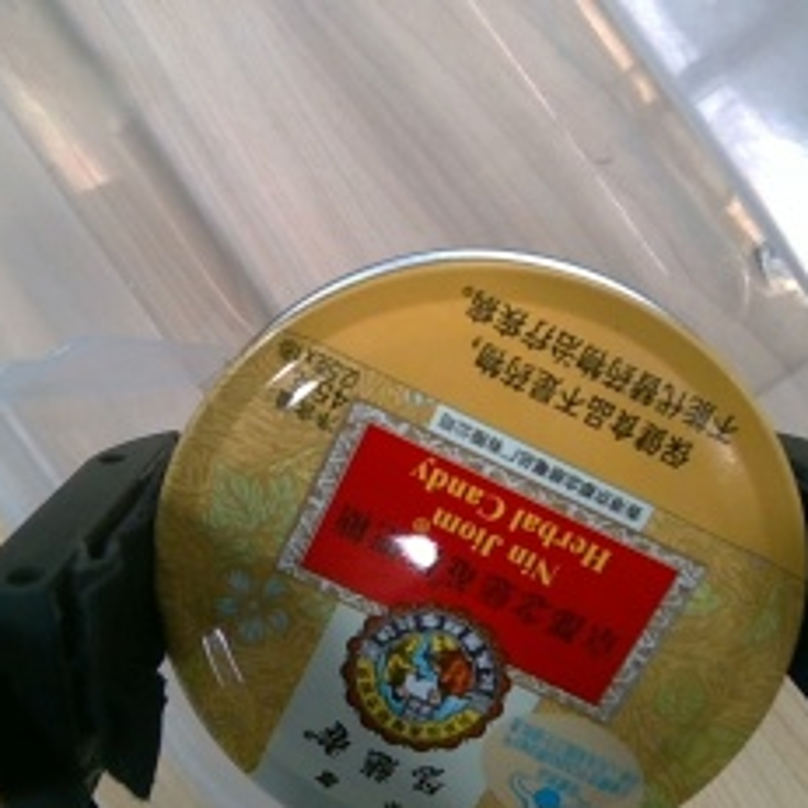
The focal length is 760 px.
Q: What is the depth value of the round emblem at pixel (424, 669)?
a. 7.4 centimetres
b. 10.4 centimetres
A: a
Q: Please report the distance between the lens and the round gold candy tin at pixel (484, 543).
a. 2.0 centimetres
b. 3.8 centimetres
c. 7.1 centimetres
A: c
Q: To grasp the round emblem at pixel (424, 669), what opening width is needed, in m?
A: 0.015 metres
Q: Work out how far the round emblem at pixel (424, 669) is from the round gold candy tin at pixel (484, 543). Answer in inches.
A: 0.5 inches
